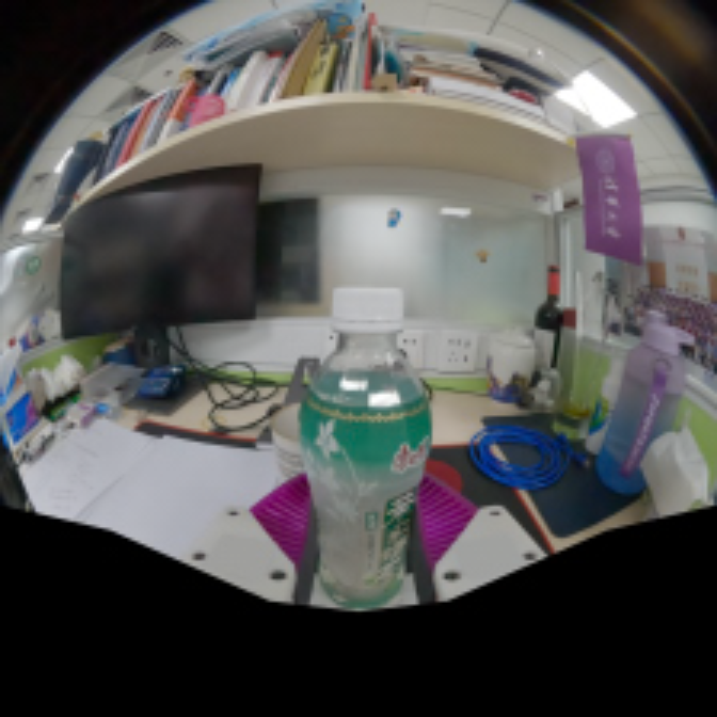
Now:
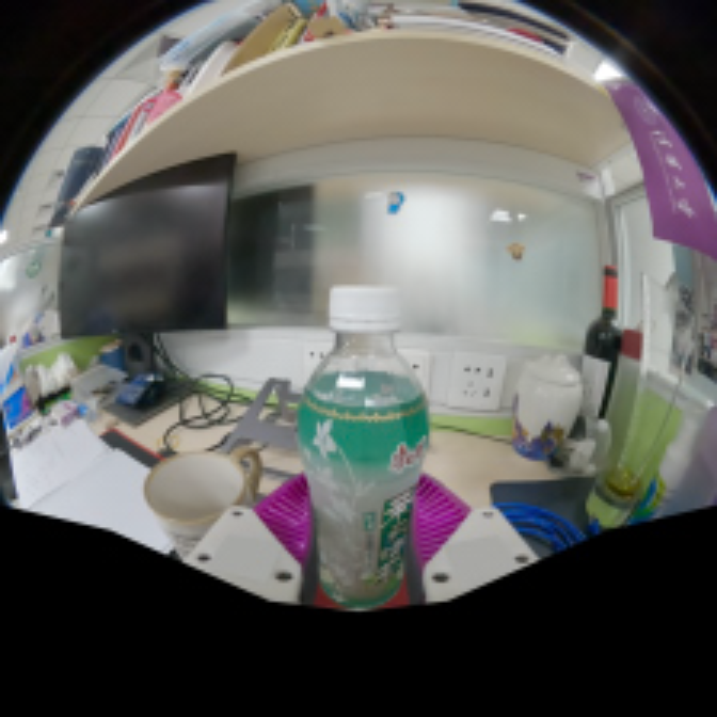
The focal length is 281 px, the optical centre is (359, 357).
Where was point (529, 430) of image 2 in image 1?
[501, 379]
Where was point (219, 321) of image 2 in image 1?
[248, 312]
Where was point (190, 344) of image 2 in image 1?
[210, 335]
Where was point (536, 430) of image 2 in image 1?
[506, 379]
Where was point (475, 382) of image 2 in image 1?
[456, 351]
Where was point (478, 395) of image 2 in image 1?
[459, 361]
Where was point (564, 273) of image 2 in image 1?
[518, 270]
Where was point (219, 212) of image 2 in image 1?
[246, 216]
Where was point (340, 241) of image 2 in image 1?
[350, 247]
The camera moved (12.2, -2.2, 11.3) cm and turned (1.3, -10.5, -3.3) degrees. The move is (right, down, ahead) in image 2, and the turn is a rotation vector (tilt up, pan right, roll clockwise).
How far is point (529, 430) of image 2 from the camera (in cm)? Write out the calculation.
Same point in image 1: (501, 379)
Lens distortion: too large to triangulate
Depth by eye ≈ 29.3 cm
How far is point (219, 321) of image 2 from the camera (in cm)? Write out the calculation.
Same point in image 1: (248, 312)
Lens distortion: too large to triangulate
Depth by eye ≈ 42.8 cm
